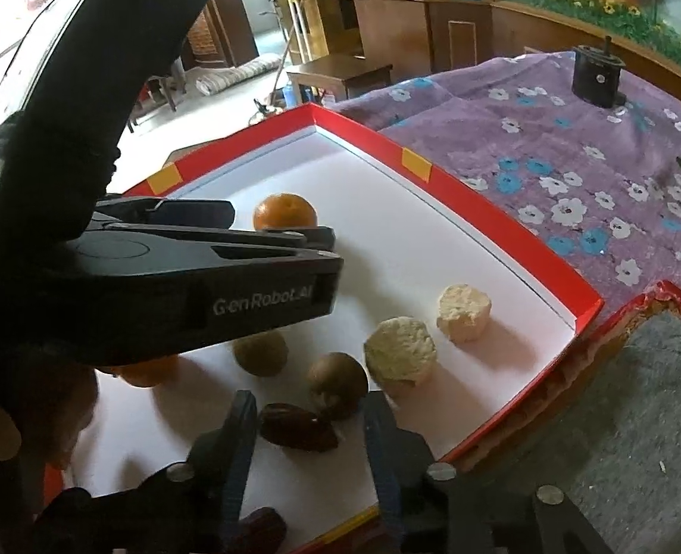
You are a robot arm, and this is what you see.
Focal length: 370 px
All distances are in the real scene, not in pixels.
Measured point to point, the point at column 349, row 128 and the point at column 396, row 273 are 13.3 centimetres apart.
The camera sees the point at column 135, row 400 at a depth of 15.4 centimetres.
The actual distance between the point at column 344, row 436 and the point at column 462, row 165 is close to 20.5 centimetres.
